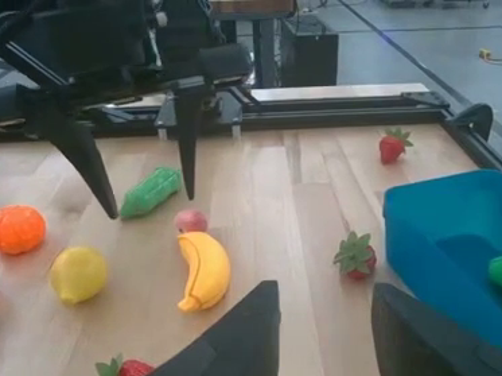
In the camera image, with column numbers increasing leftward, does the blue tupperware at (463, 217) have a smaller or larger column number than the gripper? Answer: smaller
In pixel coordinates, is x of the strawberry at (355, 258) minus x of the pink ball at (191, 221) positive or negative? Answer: positive
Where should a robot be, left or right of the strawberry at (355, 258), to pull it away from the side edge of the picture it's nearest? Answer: left
